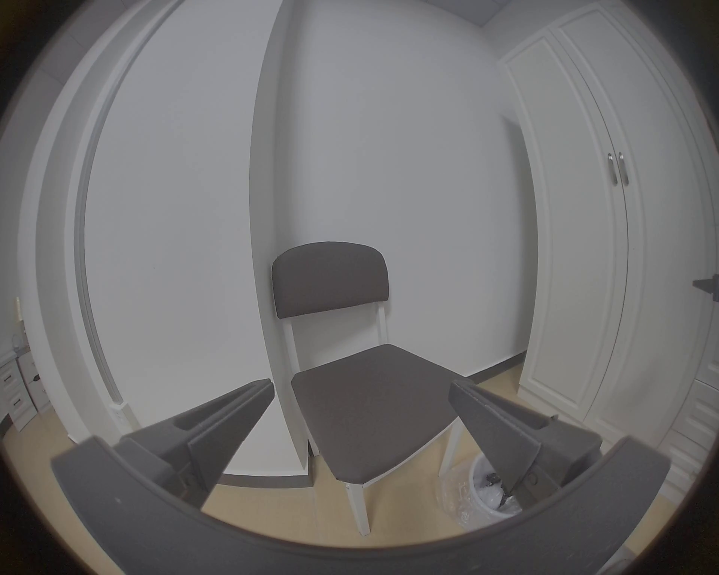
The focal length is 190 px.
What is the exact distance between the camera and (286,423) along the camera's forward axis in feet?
1.432

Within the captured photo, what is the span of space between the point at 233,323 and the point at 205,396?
0.236m

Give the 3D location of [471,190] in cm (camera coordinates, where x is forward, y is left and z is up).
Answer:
(77.4, -52.4, 45.8)

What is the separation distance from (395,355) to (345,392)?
22.5cm

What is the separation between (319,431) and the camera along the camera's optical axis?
1.051 ft

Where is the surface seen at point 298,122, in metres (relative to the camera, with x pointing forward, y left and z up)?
(0.570, 0.230, 0.618)

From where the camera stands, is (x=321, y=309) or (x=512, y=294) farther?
(x=512, y=294)

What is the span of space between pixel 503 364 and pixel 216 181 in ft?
5.169

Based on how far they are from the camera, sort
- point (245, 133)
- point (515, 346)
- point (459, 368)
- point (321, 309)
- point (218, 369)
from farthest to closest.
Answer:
point (515, 346) > point (459, 368) > point (321, 309) > point (218, 369) > point (245, 133)

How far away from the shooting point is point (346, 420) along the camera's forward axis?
0.347 metres

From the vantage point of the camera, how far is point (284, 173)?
1.953 feet

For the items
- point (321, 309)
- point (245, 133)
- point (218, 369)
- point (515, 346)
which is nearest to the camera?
point (245, 133)

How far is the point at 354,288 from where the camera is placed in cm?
61.0

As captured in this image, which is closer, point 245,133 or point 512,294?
point 245,133

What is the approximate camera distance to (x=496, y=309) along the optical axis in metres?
0.915

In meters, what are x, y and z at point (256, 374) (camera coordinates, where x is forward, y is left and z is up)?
(0.402, 0.245, -0.205)

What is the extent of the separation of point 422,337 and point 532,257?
0.903 metres

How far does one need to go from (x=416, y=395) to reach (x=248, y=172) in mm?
622

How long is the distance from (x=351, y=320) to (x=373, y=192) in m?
0.485

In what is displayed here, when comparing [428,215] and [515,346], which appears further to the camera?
[515,346]

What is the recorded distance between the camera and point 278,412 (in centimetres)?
42.5

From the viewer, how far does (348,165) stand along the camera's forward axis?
0.640 meters

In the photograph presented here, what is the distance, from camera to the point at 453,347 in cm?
87.8
